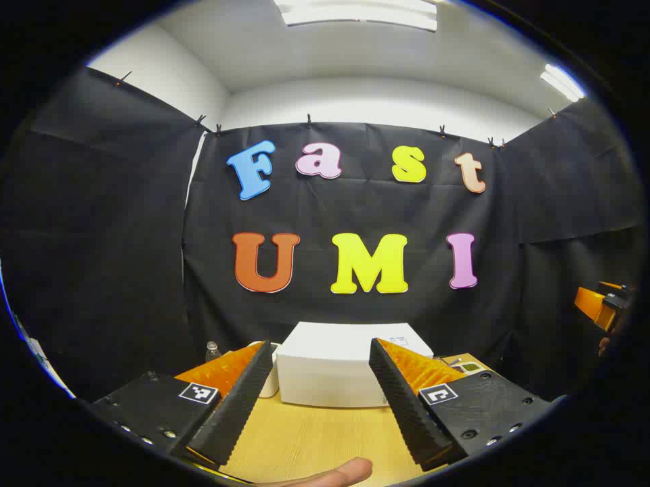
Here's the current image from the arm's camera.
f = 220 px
distance from camera to the boxy white microwave oven at (338,368) (cm)? Format: JSON
Answer: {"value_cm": 42.7}
distance from camera to point (284,402) (cm)? Format: JSON
Answer: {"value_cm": 45.2}
distance from camera to point (166,122) (cm)? Format: JSON
Answer: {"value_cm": 67.1}
distance from camera to point (472,122) (cm)? Format: JSON
Answer: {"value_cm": 103.0}
distance from camera to point (307,343) (cm)? Format: JSON
Answer: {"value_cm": 51.3}
distance from camera to point (263,199) (cm)? Format: JSON
Answer: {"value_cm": 93.0}
What's the camera depth reading for point (281,172) (cm)? Format: JSON
Answer: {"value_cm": 94.9}
Tell me how far into the scene point (440,356) sits, measured from the camera. In cm, please. Format: JSON
Answer: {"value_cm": 78.6}
